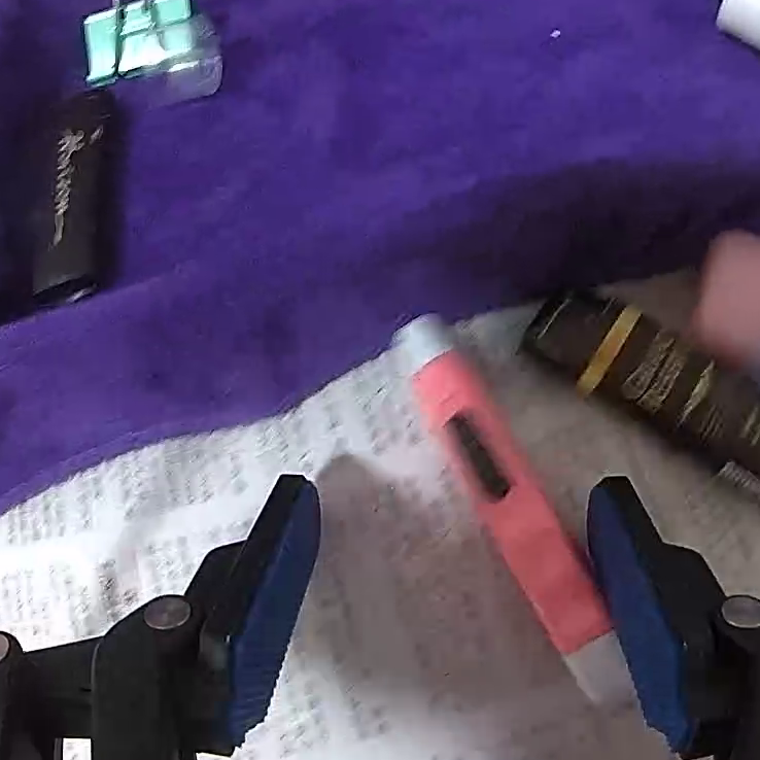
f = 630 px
Query: A horizontal scan of the image sees the pink pen-shaped tube at 513,498 before the teal binder clip. At which edge, right or left, does the scan finish?
A. right B. left
Result: B
Query: Would the teal binder clip take up less of the picture if it were relocated to the black-and-gold tube at 688,406's position?
A. yes B. no
Result: B
Query: To slide the black-and-gold tube at 688,406 toward the centre of the photo, which side of it should you push on, left or right?
A. left B. right
Result: B
Query: If the pink pen-shaped tube at 513,498 and the teal binder clip swapped places, would the pink pen-shaped tube at 513,498 look bigger to the camera afterward?
A. no B. yes
Result: A
Query: Swiping on a touchscreen showing this image from the black-and-gold tube at 688,406 straight over to the teal binder clip, would the swipe go left or right?
A. right B. left
Result: B
